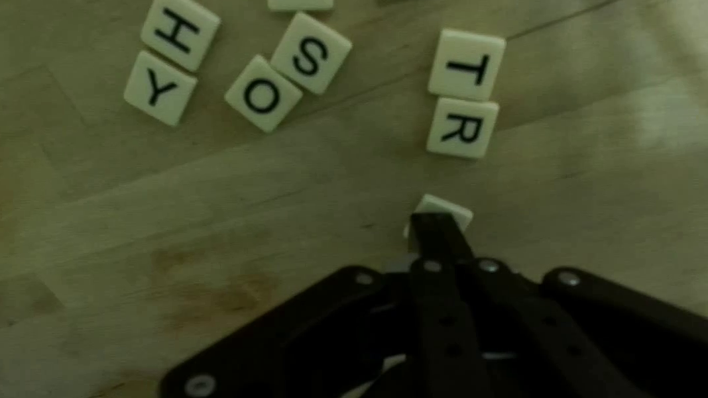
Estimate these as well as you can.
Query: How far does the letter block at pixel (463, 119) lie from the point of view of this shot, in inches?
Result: 5.9
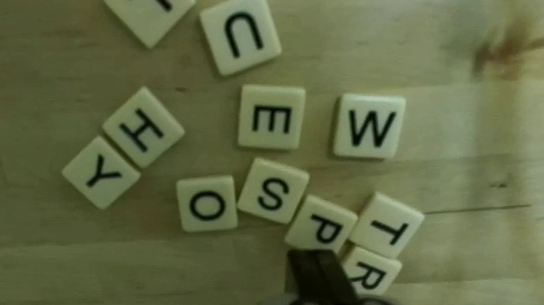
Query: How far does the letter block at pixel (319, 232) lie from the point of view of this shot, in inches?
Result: 7.0
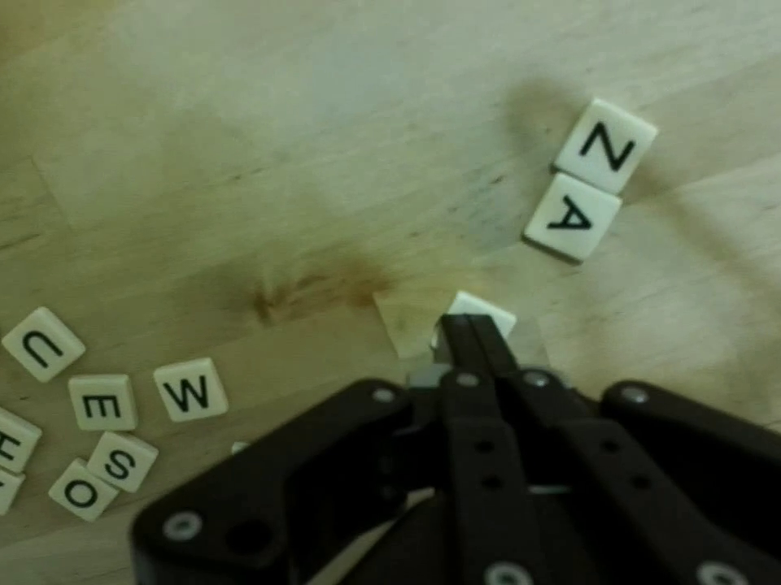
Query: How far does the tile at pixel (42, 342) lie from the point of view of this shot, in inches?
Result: 7.1
